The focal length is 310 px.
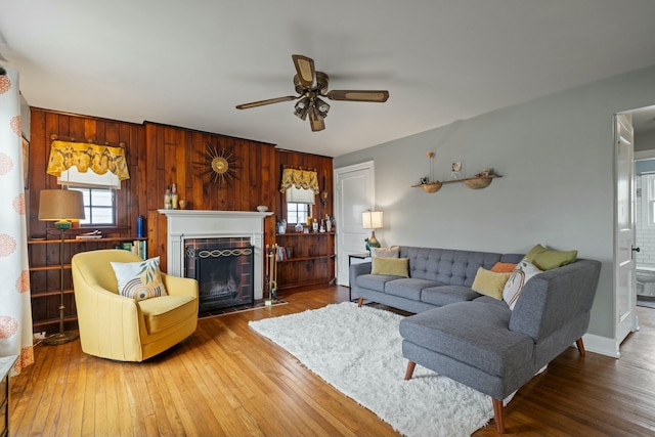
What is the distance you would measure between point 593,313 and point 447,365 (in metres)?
1.99

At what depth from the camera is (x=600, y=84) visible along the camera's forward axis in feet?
9.48

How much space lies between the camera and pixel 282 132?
176 inches

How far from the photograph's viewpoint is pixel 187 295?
3.21 metres

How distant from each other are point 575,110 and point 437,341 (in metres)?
2.75

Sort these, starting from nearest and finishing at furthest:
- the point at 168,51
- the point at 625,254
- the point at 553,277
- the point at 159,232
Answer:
the point at 553,277
the point at 168,51
the point at 625,254
the point at 159,232

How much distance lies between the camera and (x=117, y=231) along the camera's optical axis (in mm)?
3896

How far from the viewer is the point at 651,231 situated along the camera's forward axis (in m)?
5.45

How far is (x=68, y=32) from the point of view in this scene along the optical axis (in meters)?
2.11

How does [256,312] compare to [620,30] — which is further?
[256,312]

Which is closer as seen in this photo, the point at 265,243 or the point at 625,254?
the point at 625,254

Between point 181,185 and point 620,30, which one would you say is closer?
point 620,30

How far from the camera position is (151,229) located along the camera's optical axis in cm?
396

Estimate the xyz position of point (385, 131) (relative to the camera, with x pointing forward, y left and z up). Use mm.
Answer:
(4453, -842, 1267)

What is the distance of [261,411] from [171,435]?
519mm

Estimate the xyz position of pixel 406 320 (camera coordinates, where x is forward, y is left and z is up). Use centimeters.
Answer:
(228, -59, -76)

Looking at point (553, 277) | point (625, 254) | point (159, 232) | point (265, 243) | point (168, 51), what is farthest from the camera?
point (265, 243)

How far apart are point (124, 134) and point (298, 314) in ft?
10.7

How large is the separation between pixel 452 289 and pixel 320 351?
1644mm

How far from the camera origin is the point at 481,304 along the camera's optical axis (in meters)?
2.62

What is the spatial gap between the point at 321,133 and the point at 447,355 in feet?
11.2

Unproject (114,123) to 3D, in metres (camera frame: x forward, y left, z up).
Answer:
(3.93, 2.75, 1.22)

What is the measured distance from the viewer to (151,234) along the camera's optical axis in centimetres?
395
